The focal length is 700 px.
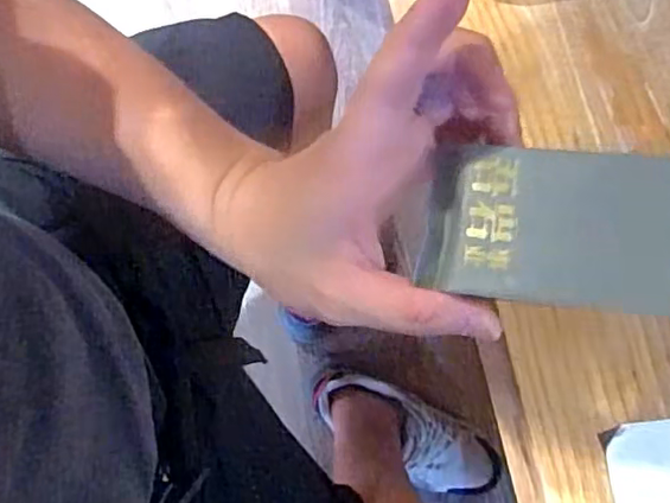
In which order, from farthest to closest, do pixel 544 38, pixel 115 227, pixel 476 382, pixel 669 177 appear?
pixel 476 382
pixel 115 227
pixel 544 38
pixel 669 177

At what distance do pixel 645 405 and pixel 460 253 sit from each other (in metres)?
0.23

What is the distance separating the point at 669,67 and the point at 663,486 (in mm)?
257

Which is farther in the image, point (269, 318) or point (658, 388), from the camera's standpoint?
point (269, 318)

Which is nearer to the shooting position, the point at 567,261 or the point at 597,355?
the point at 567,261

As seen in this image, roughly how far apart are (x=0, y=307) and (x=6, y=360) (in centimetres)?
2.3

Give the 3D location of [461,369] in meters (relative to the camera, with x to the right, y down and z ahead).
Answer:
(0.195, 0.179, 1.103)

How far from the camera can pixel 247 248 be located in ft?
0.98

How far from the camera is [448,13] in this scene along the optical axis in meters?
0.21

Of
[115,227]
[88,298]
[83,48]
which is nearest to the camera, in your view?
[83,48]

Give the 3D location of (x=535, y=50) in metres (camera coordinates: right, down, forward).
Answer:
(0.135, -0.135, 0.463)

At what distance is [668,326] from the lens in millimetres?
419

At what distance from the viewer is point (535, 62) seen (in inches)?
18.24

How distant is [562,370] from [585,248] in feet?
0.67

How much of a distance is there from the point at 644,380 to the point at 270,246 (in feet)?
0.84

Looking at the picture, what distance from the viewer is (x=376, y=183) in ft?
0.84

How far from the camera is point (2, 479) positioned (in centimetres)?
29.7

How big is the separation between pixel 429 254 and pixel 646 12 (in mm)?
300

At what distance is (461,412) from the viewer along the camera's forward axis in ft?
3.56

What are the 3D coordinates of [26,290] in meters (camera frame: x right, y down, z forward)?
(-0.149, 0.018, 0.343)

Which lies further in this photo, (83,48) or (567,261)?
(83,48)

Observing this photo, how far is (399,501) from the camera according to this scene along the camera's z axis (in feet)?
2.51

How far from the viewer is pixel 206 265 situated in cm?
57.2
